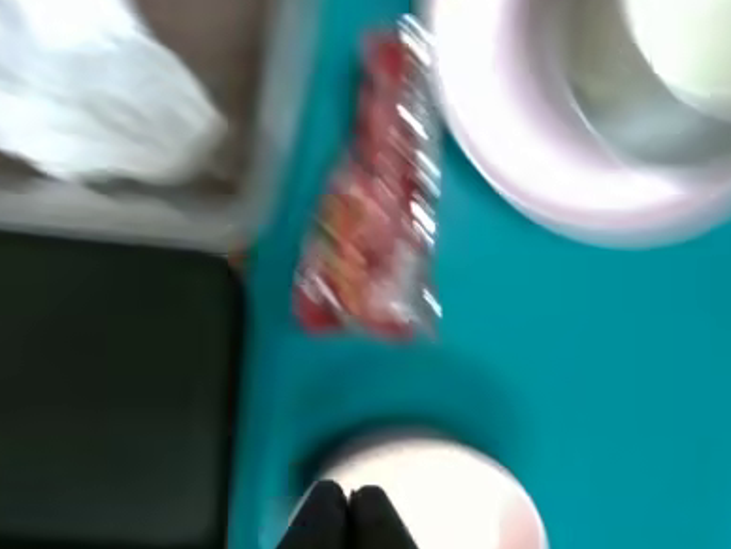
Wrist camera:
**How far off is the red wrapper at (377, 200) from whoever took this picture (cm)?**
27.4 cm.

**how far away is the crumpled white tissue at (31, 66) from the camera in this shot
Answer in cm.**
23.5 cm.

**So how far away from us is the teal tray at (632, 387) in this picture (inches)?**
12.6 in.

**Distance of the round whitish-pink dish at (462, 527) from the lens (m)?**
0.298 m.

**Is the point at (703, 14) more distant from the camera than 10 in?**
No.

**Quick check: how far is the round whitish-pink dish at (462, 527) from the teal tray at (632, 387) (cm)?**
11.5 cm.

